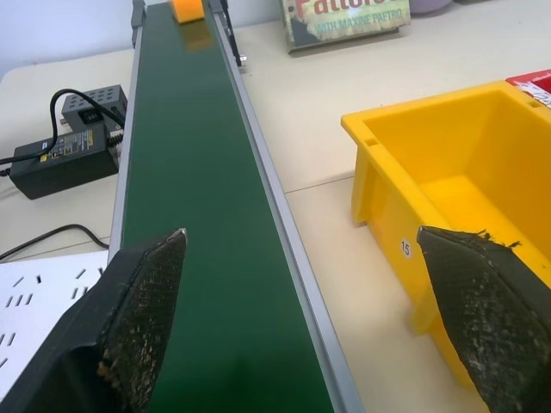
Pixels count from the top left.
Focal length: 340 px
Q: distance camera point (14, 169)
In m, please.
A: about 0.32 m
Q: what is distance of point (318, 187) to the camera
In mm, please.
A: about 289 mm
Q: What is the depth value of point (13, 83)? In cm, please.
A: about 53 cm
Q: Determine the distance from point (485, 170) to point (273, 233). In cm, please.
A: about 18 cm
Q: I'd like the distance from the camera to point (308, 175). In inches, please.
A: about 12 in
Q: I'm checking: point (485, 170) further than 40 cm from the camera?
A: no
